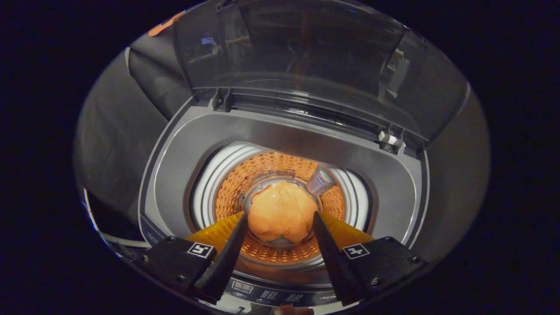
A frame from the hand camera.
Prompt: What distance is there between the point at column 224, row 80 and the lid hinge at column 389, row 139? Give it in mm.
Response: 233

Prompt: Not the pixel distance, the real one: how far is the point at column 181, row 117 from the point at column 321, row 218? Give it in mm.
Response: 248

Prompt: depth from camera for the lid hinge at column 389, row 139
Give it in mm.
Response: 138

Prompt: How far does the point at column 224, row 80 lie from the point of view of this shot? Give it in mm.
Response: 150

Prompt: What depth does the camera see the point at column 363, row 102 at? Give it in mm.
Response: 132

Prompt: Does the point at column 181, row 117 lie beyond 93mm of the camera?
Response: Yes

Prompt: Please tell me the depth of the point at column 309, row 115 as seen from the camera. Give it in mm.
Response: 167

